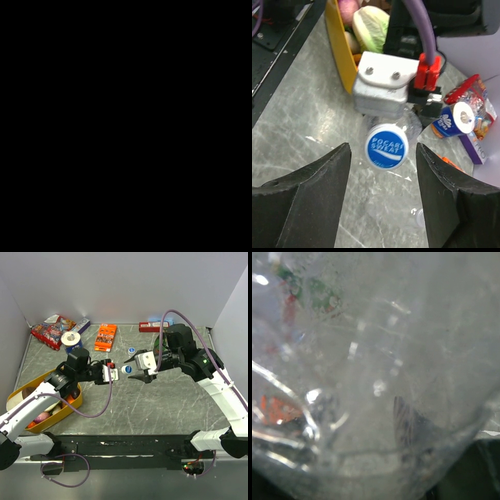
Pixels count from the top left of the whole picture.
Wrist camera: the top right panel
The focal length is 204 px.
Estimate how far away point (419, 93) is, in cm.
15.1
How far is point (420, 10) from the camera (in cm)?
11.1
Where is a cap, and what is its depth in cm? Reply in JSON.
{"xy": [386, 146], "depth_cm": 13.3}
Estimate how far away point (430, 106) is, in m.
0.208
